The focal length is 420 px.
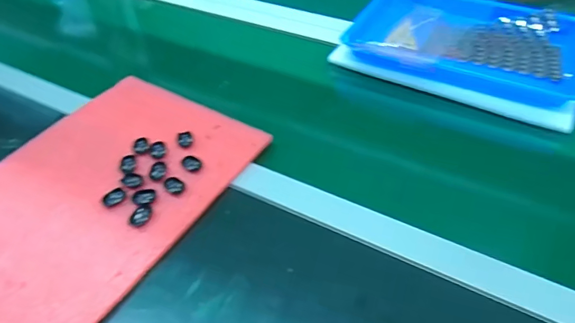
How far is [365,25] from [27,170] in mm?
513

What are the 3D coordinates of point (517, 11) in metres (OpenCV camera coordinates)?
(0.390, -0.254, 0.722)

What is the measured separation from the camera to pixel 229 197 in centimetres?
47.5

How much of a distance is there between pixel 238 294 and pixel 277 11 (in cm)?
69.7

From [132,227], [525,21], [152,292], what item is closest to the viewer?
[152,292]

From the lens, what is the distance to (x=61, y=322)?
0.376 m

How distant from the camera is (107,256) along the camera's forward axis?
41.5cm

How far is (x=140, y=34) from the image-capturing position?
1.034 m

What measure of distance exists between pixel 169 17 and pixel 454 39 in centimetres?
64.6

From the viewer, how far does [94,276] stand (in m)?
0.402

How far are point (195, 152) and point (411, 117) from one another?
621 mm

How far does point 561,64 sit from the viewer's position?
0.616 metres

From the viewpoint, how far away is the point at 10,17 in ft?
3.264

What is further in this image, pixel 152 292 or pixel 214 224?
pixel 214 224

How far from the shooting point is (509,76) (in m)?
0.611

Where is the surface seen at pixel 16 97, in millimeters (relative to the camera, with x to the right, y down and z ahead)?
(-435, -102, 683)

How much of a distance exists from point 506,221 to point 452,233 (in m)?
0.125

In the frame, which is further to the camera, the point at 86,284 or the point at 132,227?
the point at 132,227

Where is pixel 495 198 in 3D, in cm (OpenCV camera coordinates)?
(49.9, 8.9, 102.0)

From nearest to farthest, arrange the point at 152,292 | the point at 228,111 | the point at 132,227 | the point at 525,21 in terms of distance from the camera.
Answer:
the point at 152,292, the point at 132,227, the point at 525,21, the point at 228,111

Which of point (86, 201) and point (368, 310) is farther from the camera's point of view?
point (86, 201)

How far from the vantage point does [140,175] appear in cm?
49.1

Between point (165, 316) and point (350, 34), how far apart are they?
48.3 centimetres
